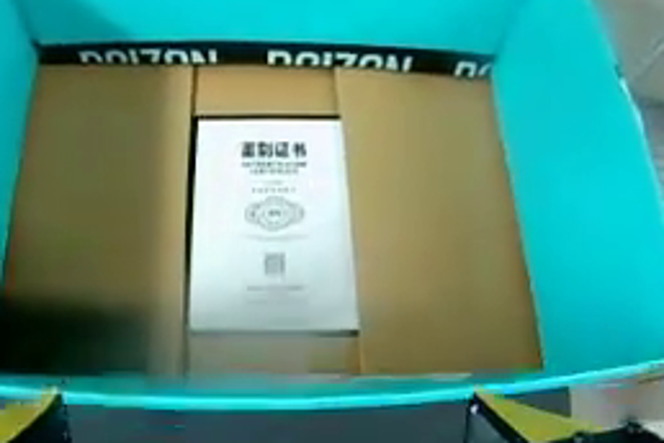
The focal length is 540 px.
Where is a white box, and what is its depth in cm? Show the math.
Location: (271, 258)
Edges: (272, 119), (272, 330)
Span in pixels = 330 - 119 = 211 px
Real span ≈ 15.8 cm
Distance from the camera = focal length * real span / span in pixels = 540 * 15.8 / 211 = 40.4 cm
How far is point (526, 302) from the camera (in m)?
0.36
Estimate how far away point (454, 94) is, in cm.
41.9
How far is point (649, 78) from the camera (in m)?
1.23
